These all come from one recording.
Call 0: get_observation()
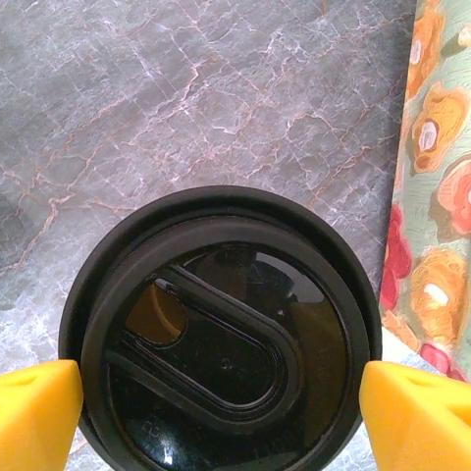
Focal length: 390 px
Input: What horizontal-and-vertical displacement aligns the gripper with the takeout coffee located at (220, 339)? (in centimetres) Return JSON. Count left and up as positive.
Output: {"left_cm": 0.0, "up_cm": 0.7}
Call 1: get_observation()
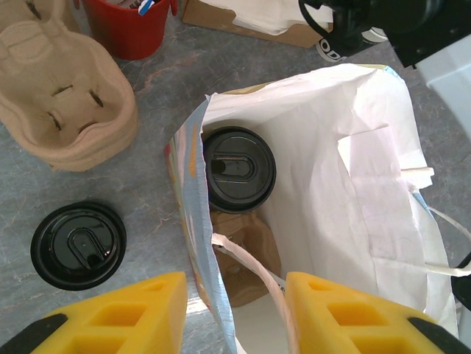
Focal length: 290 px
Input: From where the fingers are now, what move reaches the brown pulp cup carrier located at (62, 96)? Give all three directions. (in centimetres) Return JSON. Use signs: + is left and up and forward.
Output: {"left_cm": 17.2, "up_cm": 2.1, "forward_cm": 21.9}
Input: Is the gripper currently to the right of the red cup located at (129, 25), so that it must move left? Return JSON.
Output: {"result": true}
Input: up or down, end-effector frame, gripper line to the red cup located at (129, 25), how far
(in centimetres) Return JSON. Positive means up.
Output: {"up_cm": 8.4}
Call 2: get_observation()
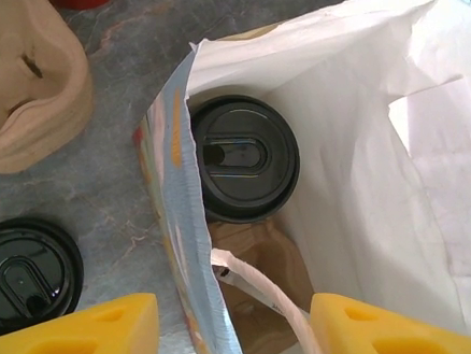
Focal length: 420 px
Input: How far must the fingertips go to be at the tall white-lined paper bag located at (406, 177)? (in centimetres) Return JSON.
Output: {"result_cm": 16.3}
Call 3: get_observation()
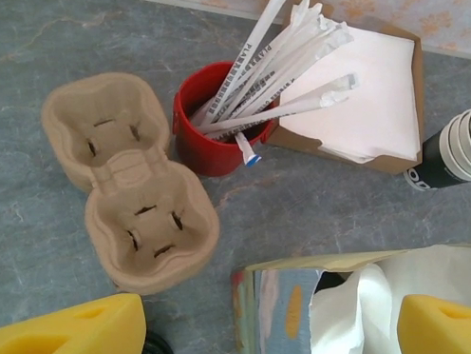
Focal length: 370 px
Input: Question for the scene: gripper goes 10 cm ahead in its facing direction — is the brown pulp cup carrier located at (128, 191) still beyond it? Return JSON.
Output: {"result": true}
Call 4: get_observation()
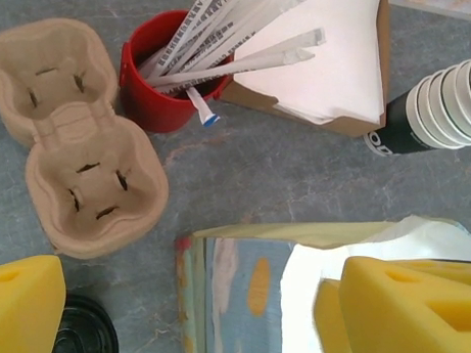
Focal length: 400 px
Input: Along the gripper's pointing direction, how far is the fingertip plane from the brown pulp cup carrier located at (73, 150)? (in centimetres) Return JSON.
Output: {"result_cm": 23.2}
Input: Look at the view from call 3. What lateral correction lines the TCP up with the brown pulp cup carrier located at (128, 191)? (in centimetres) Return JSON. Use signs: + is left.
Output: {"left_cm": 13.1}
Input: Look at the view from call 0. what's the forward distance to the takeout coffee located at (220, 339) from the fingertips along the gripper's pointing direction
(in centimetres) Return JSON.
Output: {"result_cm": 0.7}
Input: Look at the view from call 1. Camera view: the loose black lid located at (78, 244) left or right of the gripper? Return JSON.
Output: {"result": "left"}
